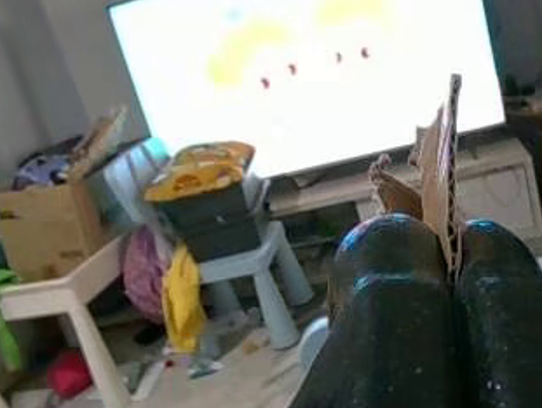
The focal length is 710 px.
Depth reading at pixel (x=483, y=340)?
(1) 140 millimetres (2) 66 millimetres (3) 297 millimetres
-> 2
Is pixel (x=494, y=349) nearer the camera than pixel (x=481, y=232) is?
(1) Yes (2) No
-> 1
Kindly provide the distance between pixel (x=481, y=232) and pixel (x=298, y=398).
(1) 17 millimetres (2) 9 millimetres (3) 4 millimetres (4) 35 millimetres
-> 4
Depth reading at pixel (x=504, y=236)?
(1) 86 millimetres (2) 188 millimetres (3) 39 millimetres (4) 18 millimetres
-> 1
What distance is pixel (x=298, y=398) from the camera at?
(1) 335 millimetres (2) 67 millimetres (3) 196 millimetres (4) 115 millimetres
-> 2
